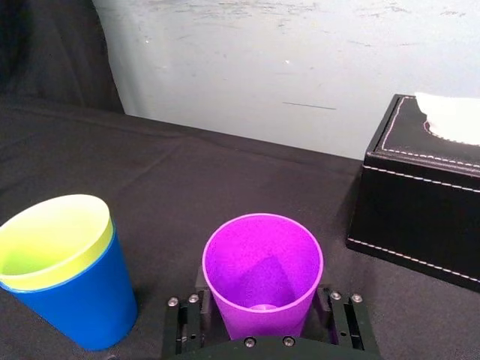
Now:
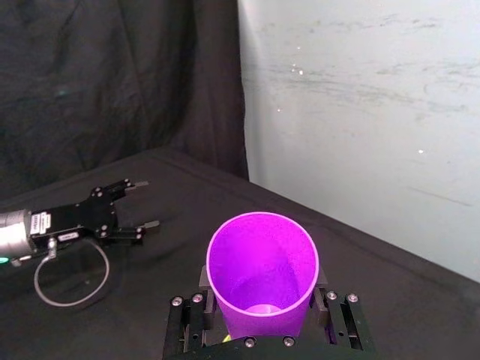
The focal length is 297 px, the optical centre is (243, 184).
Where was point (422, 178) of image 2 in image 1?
[293, 90]
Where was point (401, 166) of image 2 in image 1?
[273, 81]
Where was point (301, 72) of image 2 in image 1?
out of view
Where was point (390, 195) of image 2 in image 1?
[269, 114]
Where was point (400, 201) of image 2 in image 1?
[278, 118]
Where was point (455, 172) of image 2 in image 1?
[319, 77]
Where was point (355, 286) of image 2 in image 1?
[220, 180]
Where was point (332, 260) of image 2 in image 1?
[198, 163]
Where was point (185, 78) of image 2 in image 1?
[15, 0]
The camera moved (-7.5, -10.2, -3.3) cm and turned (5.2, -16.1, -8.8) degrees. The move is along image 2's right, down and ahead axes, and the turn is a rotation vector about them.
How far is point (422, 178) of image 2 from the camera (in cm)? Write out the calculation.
Same point in image 1: (293, 90)
Lens distortion: small
With the camera's turn undone = (293, 90) rotated by (-5.2, 16.1, 8.8) degrees = (396, 127)
Disparity in y = 127 - 178 = -51 px
Pixels from centre = 127 - 184 = -57 px
Depth = (focal length × move down - pixels from centre × move ahead) / disparity = (297 × (-10.2) - (-57) × (-3.3)) / (-51) = (-3029.4 - 188.1) / (-51) = -3217.5 / (-51) = 63.1 cm
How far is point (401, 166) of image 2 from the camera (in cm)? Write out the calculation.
Same point in image 1: (273, 81)
Lens distortion: small
With the camera's turn undone = (273, 81) rotated by (-5.2, 16.1, 8.8) degrees = (375, 116)
Disparity in y = 116 - 166 = -50 px
Pixels from centre = 116 - 184 = -68 px
Depth = (focal length × move down - pixels from centre × move ahead) / disparity = (297 × (-10.2) - (-68) × (-3.3)) / (-50) = (-3029.4 - 224.4) / (-50) = -3253.8 / (-50) = 65.1 cm
